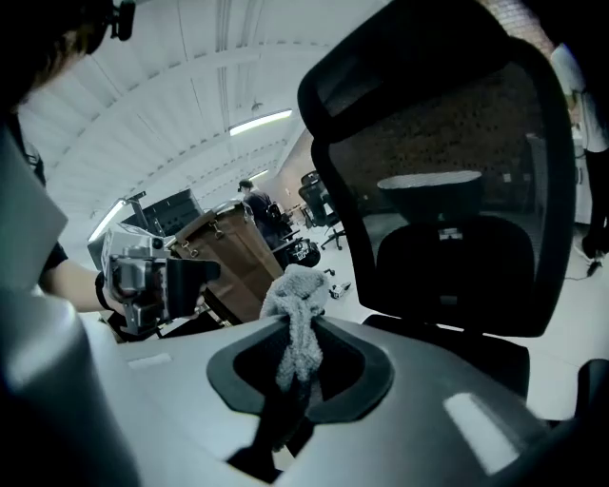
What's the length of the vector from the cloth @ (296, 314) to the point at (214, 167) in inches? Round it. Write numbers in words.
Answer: One hundred seventy inches
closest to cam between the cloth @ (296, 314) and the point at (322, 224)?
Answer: The cloth @ (296, 314)
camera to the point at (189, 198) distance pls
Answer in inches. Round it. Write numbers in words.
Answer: Forty-eight inches
